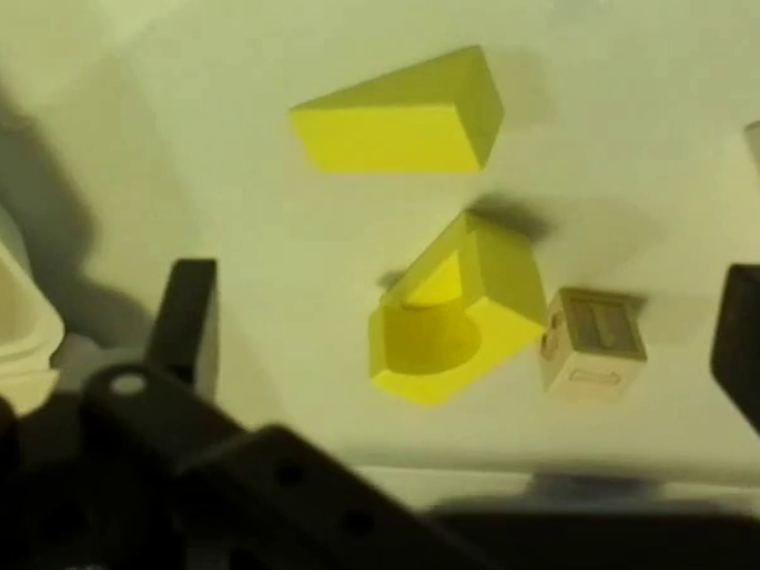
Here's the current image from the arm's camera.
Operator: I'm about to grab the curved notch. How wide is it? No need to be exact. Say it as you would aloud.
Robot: fifty millimetres
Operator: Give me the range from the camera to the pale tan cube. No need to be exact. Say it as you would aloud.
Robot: three hundred forty-five millimetres
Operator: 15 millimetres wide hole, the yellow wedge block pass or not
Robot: no
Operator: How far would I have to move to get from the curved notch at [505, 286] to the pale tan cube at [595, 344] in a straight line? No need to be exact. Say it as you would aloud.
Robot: sixty millimetres
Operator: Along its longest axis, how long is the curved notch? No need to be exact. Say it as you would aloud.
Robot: seventy-four millimetres
